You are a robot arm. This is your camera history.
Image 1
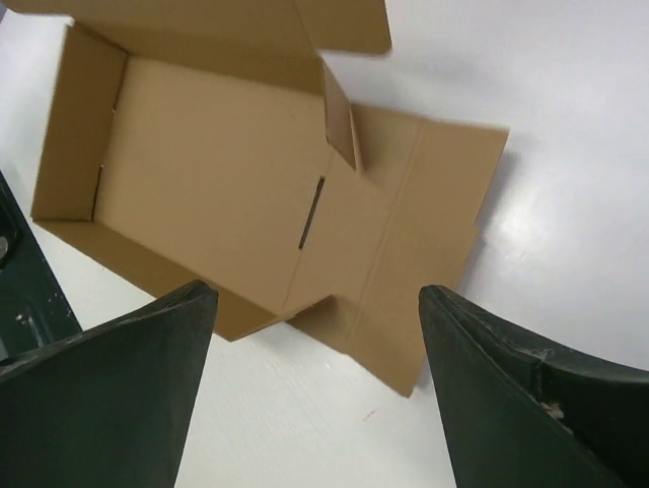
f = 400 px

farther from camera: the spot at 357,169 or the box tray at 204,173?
box tray at 204,173
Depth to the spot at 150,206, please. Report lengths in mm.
404
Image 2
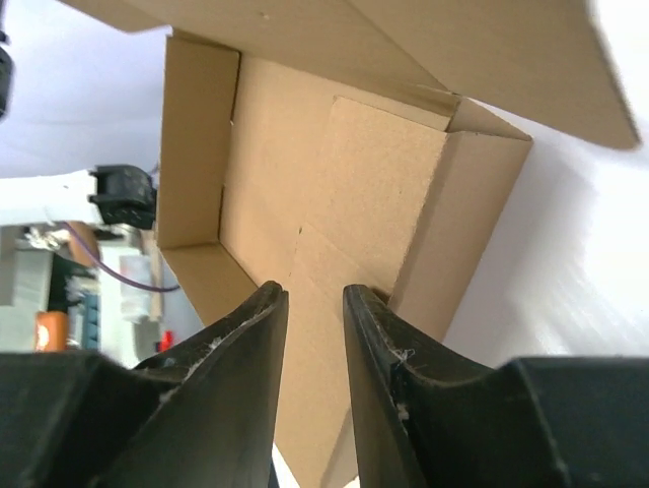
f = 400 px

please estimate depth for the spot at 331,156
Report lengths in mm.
160
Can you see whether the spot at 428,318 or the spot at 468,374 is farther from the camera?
spot at 428,318
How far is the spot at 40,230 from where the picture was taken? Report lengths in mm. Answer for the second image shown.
728
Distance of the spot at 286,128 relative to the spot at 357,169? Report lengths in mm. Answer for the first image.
78
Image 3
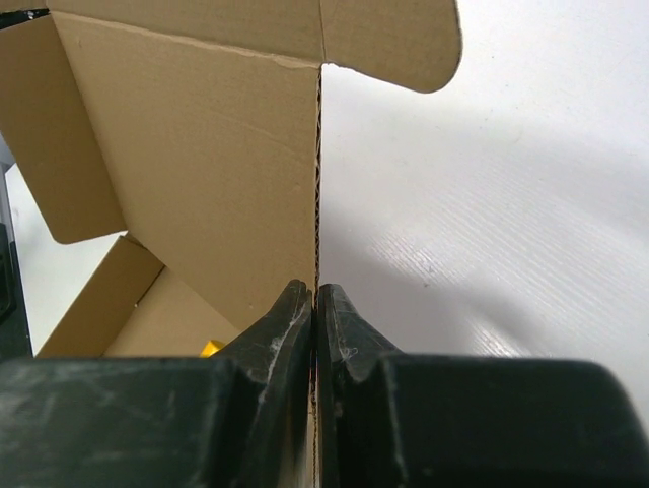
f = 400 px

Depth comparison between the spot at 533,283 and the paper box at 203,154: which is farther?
spot at 533,283
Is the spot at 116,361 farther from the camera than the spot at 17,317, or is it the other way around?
spot at 17,317
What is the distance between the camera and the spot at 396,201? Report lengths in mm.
328
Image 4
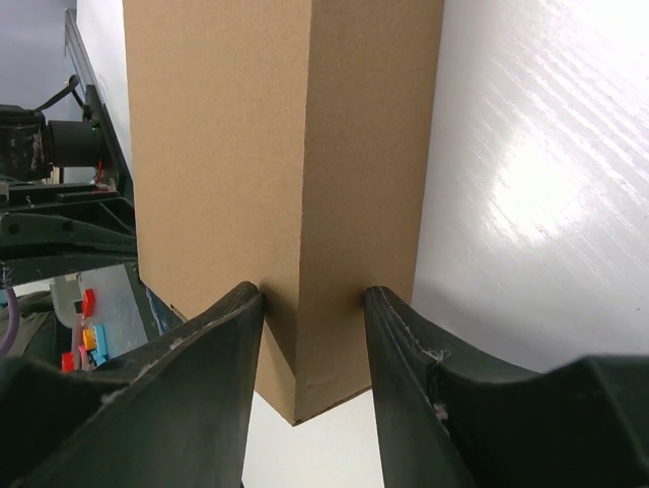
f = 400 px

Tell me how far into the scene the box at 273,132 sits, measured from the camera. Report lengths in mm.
134
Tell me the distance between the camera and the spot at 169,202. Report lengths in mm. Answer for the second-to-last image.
249
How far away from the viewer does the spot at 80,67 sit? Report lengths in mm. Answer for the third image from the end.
714
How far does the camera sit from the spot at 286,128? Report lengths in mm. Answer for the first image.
337
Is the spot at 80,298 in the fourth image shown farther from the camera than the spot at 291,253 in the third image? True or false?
True
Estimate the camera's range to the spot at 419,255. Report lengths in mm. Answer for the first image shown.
269
